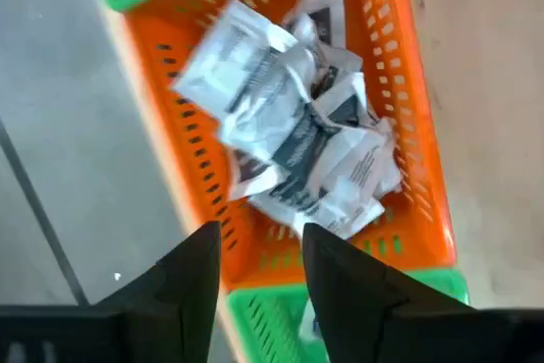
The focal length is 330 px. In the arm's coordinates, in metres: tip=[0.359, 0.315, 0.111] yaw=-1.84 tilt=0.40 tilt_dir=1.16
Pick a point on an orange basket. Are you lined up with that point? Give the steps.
Orange basket: at (408, 239)
Where the gripper would land: (303, 192)
Offset right in the image ≈ 0.048 m
Offset up in the image ≈ -0.019 m
Image right, in the arm's axes = (cos(yaw), sin(yaw)) = (cos(-1.84), sin(-1.84)) = (-0.266, -0.964)
Image up, in the arm's axes = (-sin(yaw), cos(yaw)) = (0.964, -0.266)
Move = offset right × image right + offset up × image up = 0.048 × (-0.266, -0.964) + (-0.019) × (0.964, -0.266) = (-0.031, -0.041) m
New position = tip + move = (0.359, 0.315) + (-0.031, -0.041) = (0.328, 0.274) m
Length of the move = √((-0.031)² + (-0.041)²) = 0.051 m
Lined up (within 0.02 m)? 0.051 ≥ 0.02, so no
